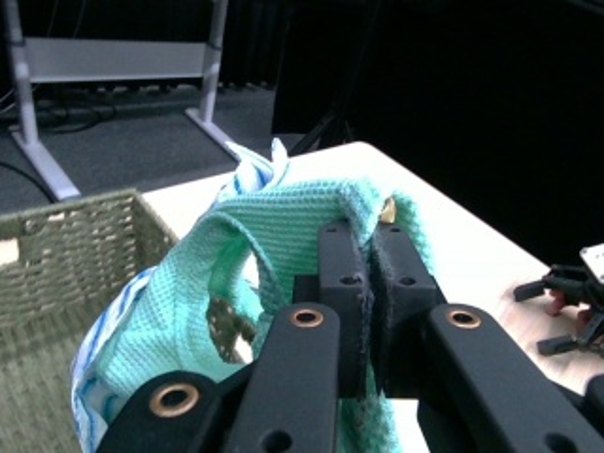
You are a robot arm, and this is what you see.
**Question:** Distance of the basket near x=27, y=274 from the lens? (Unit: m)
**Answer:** The camera is 0.33 meters from the basket near x=27, y=274.

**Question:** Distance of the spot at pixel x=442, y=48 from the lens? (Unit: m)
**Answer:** The camera is 1.46 meters from the spot at pixel x=442, y=48.

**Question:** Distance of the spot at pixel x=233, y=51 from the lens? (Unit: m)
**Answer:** The camera is 2.33 meters from the spot at pixel x=233, y=51.

